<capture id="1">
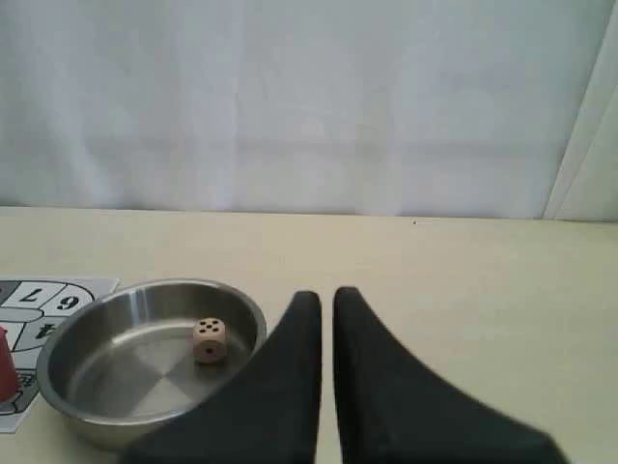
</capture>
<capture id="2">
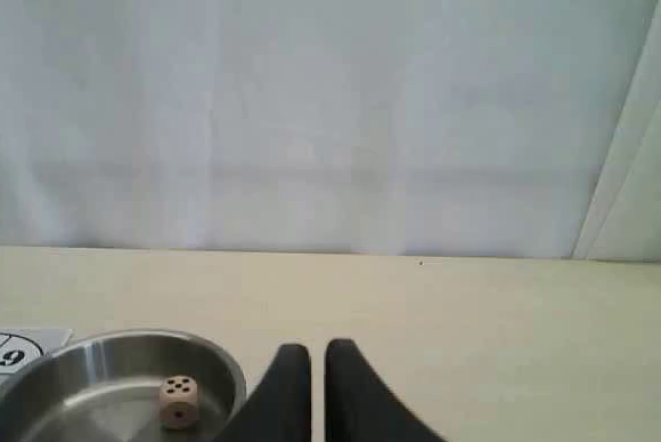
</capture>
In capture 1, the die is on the left.
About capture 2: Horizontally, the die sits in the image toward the left.
